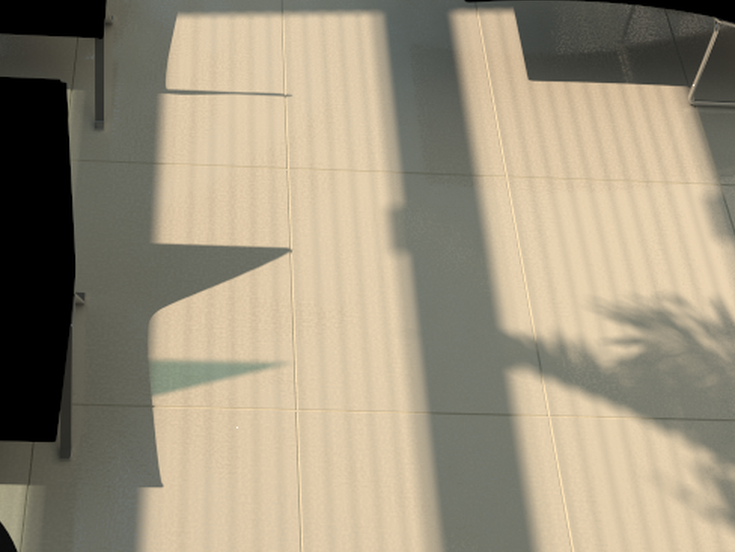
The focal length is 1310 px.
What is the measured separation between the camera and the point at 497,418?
4.25 m

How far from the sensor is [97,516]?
12.5 feet

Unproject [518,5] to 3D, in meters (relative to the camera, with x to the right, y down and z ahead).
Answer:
(0.63, -1.12, 5.83)

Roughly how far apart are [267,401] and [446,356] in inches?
25.1

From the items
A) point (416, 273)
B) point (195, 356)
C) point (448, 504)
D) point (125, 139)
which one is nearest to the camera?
point (448, 504)

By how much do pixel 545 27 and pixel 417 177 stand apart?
113 cm

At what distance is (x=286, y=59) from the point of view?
540 centimetres

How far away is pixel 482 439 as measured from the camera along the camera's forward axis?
165 inches

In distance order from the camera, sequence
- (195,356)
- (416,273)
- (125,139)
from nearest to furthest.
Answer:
(195,356) < (416,273) < (125,139)

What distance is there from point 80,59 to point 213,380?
5.55ft

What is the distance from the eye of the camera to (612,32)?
577 cm

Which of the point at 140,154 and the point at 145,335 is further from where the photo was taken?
the point at 140,154

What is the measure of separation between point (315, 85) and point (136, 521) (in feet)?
7.04

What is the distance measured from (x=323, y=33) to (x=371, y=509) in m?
2.32

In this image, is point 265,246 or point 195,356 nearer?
point 195,356

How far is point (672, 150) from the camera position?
5.28 metres

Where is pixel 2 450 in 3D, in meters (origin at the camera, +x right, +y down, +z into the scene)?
(-1.12, 0.53, 3.93)

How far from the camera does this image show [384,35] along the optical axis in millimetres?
5581

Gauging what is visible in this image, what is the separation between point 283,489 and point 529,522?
756 millimetres

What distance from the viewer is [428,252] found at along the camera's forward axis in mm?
4737

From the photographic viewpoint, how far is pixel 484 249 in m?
4.78

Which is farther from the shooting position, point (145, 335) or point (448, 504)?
point (145, 335)

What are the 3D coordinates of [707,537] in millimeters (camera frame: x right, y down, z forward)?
(1041, 800, 4018)
